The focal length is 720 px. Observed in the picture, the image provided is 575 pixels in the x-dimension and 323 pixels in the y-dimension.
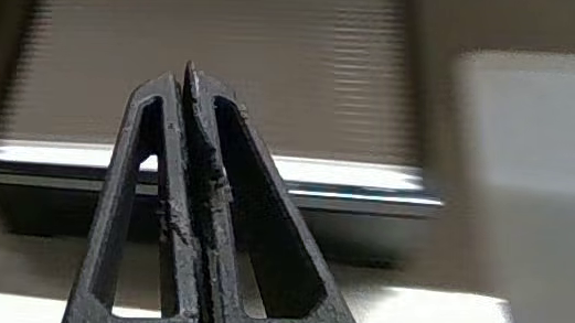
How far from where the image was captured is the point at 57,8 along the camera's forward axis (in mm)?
395

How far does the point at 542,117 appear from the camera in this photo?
1.682 ft

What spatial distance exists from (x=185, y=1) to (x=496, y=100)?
0.715 feet

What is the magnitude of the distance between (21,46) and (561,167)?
37.4cm

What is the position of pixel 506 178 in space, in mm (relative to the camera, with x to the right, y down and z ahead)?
(146, 11, 547)

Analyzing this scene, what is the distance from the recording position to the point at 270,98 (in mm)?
367

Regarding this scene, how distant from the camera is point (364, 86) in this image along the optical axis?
1.226ft

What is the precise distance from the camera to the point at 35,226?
379mm

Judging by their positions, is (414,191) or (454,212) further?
(454,212)

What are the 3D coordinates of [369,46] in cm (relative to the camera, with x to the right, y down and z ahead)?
(3.9, -6.0, 38.7)

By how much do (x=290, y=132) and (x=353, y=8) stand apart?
0.089 m

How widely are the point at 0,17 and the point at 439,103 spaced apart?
0.932ft

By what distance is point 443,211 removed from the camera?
41.5cm

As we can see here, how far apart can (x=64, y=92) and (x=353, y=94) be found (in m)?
0.147

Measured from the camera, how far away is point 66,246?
390 mm

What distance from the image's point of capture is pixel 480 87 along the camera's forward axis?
0.491m

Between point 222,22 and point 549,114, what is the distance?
0.774 ft

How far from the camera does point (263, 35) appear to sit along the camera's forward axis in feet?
1.279

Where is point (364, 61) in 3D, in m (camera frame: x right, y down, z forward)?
(0.037, -0.052, 0.383)
